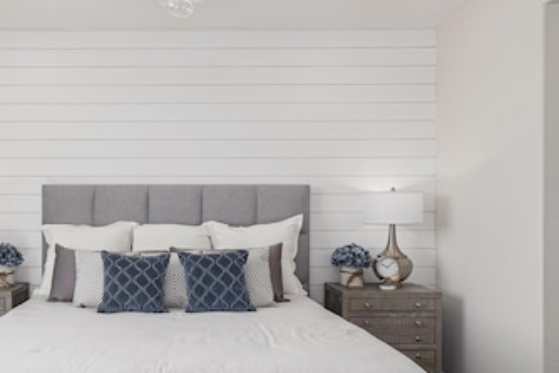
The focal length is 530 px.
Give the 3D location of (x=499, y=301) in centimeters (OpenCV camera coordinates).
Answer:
(132, 72, 355)

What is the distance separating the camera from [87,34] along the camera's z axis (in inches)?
153

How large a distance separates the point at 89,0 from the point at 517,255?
3.06m

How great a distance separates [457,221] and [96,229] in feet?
8.37

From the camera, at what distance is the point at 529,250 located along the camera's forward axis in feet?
10.8

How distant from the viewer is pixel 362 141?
4.28 m

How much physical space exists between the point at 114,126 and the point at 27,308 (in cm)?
163

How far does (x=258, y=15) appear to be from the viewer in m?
3.83

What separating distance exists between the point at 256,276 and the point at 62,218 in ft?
5.16

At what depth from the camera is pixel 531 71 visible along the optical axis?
3.32 m

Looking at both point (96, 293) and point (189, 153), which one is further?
point (189, 153)

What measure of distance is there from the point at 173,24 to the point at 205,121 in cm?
74

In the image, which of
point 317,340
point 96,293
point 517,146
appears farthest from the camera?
point 517,146

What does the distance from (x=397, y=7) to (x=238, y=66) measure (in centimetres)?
115

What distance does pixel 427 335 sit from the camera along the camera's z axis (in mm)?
3736

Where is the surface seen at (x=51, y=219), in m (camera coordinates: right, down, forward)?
(-1.68, 0.24, 3.66)

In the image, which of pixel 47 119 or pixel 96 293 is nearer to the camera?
pixel 96 293

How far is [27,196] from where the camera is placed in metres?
3.75

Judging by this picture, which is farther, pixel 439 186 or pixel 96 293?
pixel 439 186

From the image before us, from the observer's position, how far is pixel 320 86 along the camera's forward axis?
423 cm

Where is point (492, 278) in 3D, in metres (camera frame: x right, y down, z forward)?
(1.31, 0.59, 3.63)

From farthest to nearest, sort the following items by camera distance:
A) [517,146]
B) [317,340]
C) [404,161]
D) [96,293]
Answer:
[404,161] > [517,146] > [96,293] > [317,340]

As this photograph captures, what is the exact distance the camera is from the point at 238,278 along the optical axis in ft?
9.78
